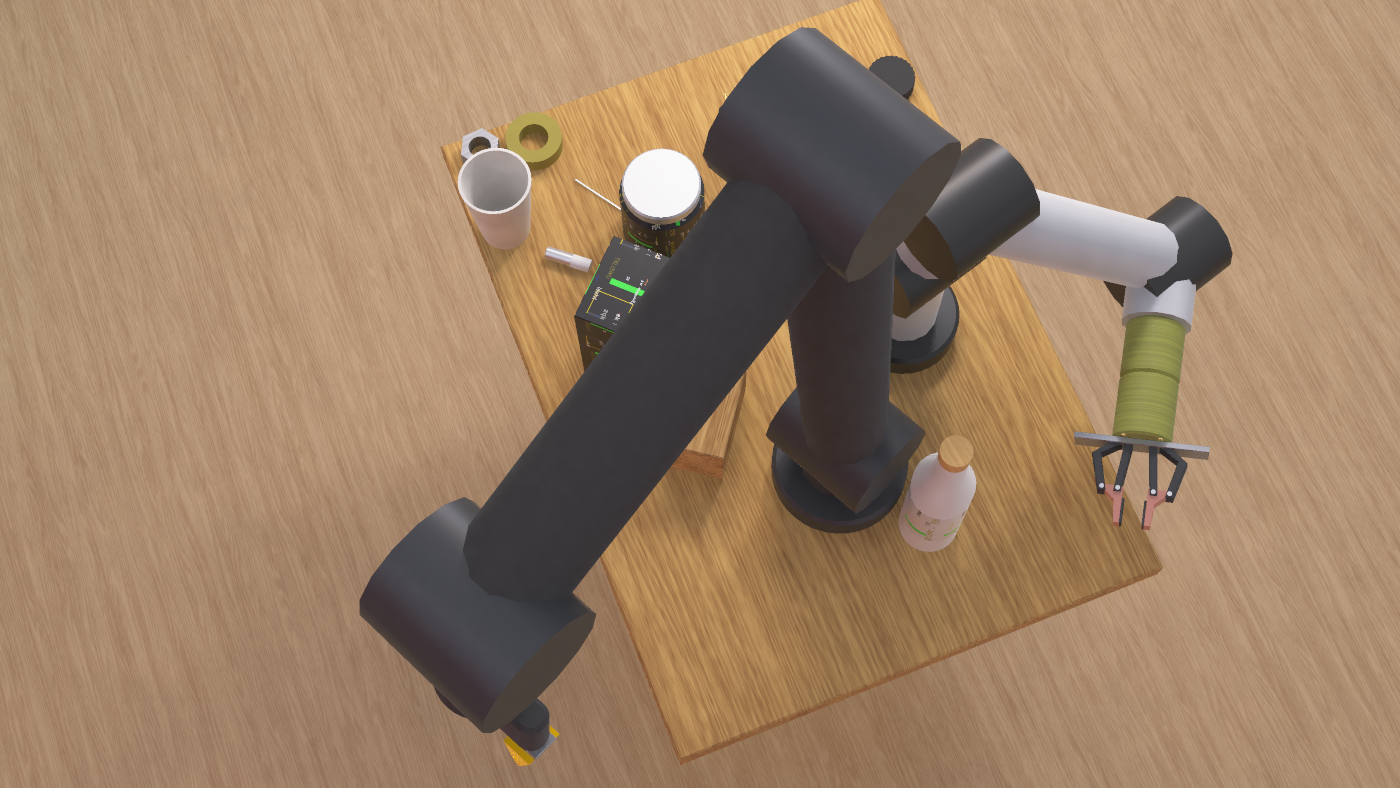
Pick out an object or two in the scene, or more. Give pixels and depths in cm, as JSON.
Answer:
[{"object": "bottle", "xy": [938, 496], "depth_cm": 169.5}, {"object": "battery", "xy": [568, 259], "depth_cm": 194.0}]

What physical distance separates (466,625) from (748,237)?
0.986 feet

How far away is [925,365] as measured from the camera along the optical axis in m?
1.893

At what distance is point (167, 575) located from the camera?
2463 millimetres

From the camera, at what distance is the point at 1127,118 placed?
269.2 cm

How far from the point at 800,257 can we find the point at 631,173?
818 mm

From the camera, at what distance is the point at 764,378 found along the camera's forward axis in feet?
6.255

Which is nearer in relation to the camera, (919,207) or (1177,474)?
(919,207)

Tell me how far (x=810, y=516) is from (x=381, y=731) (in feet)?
2.747

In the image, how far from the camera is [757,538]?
6.060 ft

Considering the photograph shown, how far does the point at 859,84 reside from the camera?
3.471 feet

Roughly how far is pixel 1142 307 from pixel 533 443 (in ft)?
2.717

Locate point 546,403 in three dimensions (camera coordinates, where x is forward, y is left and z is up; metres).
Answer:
(1.898, 0.159, -0.010)

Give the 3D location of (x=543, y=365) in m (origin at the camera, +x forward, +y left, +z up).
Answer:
(1.913, 0.164, 0.030)

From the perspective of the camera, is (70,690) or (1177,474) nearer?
(1177,474)

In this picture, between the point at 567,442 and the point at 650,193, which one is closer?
the point at 567,442

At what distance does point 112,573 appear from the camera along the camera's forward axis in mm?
2465

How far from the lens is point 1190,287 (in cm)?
178.2
